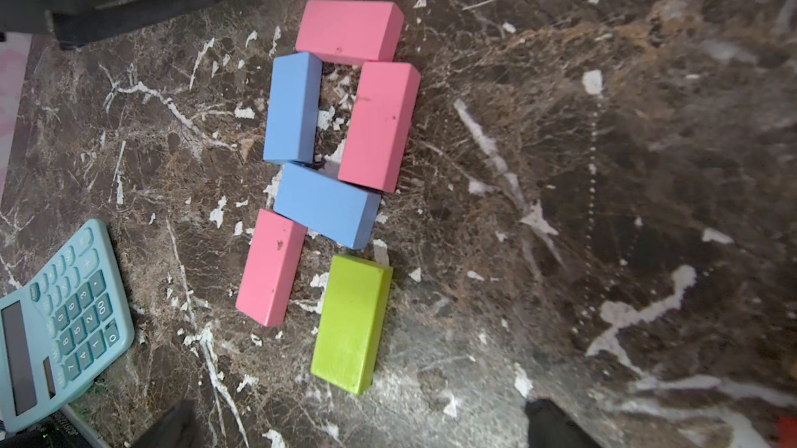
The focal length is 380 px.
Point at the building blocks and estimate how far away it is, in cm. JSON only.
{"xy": [338, 186], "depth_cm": 20.1}
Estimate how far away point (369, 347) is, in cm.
18.7
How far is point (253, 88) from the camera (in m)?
0.26
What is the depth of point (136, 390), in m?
0.30
